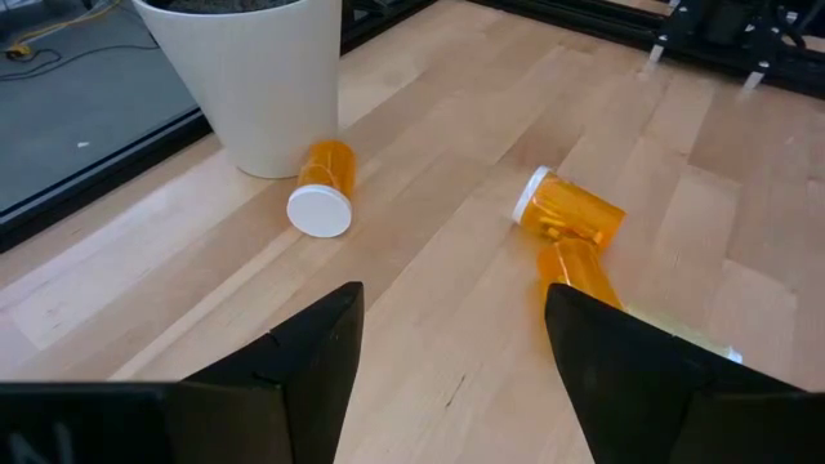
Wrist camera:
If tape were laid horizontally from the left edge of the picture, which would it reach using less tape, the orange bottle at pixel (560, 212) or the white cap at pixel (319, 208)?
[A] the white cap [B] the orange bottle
[A]
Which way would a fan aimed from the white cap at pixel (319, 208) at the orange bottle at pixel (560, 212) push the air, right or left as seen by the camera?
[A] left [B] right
[B]
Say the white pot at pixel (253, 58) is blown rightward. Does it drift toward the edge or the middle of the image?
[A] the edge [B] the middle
[B]
